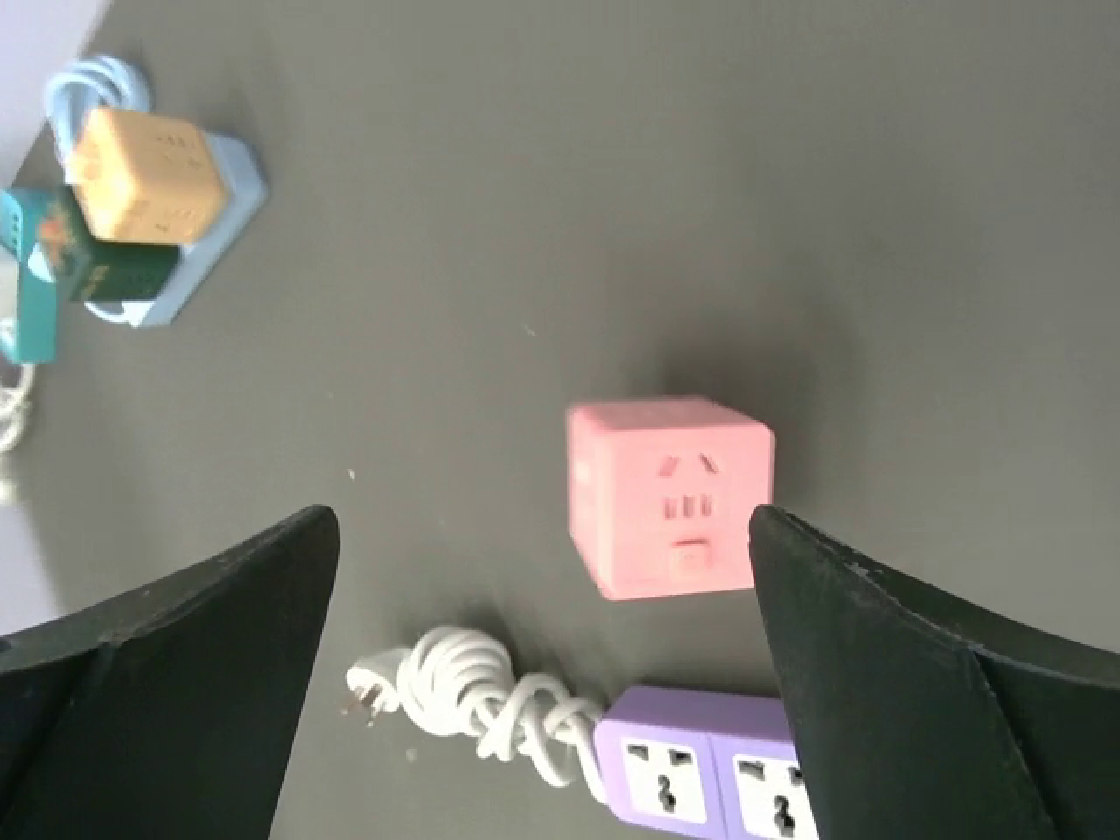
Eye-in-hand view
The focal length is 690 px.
Would pulling the cube located at (146,175) toward the purple power strip mean dragging it to the left in the image?

No

If someone pokes the left side of the purple power strip from the camera's perspective, does it slide closer or farther with respect to the cube located at (146,175)?

Farther

